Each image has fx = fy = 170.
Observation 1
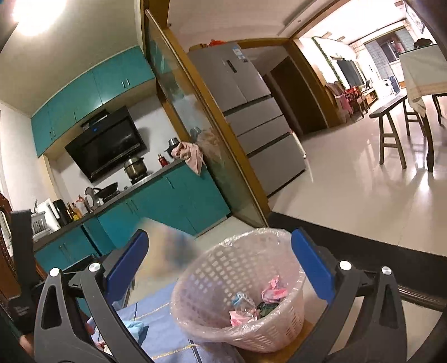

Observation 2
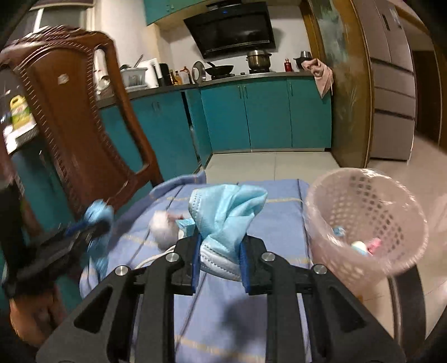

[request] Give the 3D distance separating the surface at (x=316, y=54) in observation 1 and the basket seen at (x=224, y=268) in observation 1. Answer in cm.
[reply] around 488 centimeters
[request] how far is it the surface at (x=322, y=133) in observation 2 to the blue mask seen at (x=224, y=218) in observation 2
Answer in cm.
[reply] around 172 centimeters
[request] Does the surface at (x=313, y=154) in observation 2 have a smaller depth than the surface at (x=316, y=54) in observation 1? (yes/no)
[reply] yes
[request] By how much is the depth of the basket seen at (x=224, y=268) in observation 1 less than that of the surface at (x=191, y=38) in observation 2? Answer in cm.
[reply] 123 centimeters
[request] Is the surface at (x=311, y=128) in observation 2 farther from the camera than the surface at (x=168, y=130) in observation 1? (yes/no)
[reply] no
